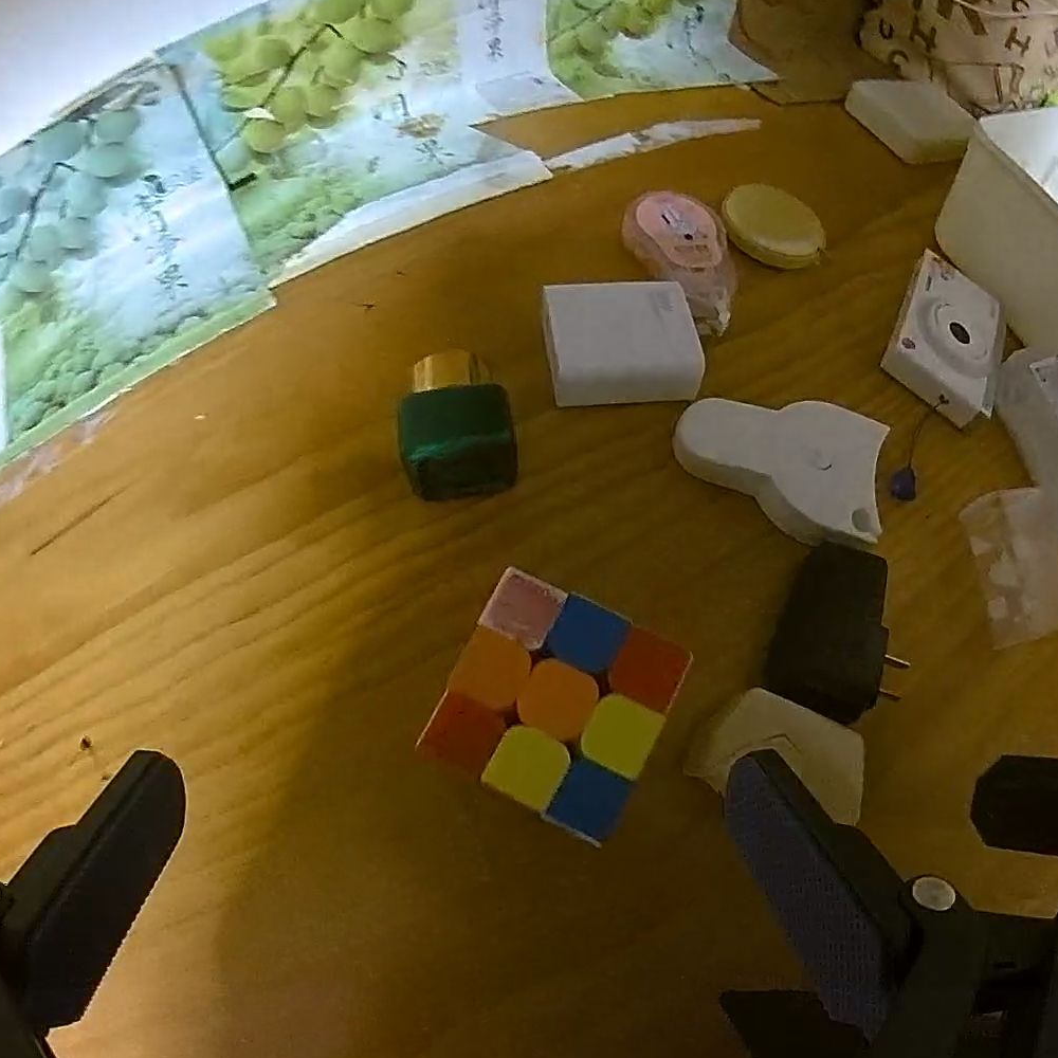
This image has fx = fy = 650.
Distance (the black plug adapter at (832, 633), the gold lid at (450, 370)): 15.5 cm.
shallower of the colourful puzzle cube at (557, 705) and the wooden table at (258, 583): The colourful puzzle cube.
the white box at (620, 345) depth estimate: 21.9 cm.
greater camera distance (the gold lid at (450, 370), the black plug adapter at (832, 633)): The gold lid.
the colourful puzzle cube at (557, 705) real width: 5.3 cm.
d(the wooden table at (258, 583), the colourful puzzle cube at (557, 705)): 12.6 cm.
